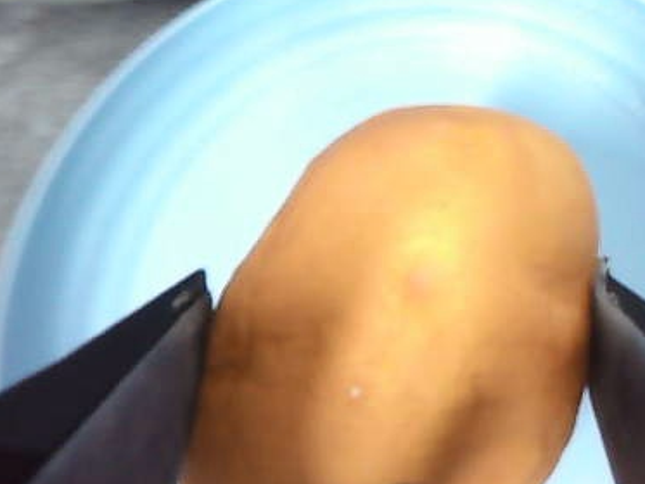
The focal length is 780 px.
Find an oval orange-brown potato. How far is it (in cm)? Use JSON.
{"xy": [400, 341], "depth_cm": 9.8}
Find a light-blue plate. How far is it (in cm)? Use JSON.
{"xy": [168, 173], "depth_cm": 21.1}
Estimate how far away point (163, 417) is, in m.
0.106
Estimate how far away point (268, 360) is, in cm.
10.4
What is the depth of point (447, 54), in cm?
21.5
